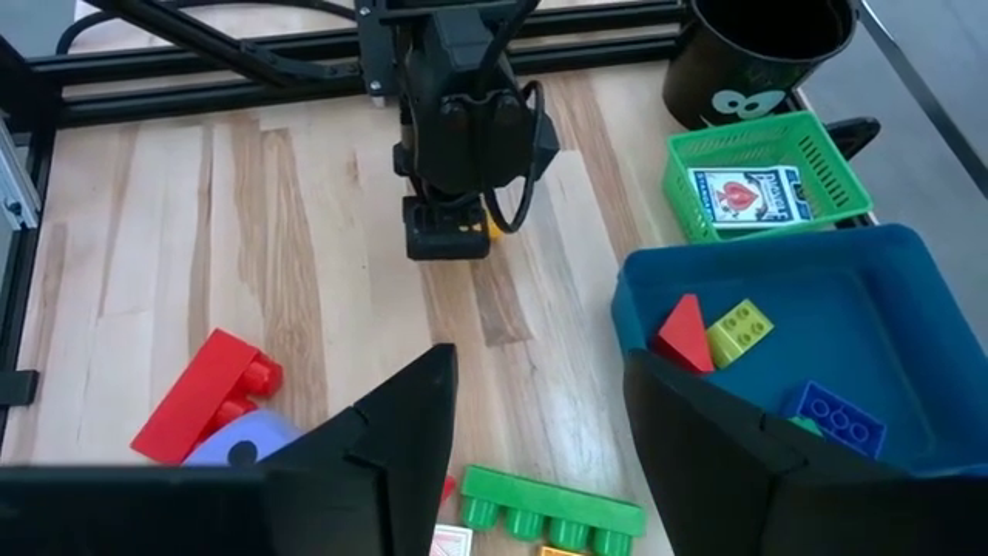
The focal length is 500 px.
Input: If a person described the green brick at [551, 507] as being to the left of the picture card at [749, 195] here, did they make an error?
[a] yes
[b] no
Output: b
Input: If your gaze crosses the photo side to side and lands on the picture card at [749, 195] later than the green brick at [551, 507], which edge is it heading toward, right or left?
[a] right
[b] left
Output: a
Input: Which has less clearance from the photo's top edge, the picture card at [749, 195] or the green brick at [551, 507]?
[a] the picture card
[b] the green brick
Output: a
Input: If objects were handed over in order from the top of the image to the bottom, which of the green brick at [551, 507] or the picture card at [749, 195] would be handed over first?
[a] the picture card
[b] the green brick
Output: a
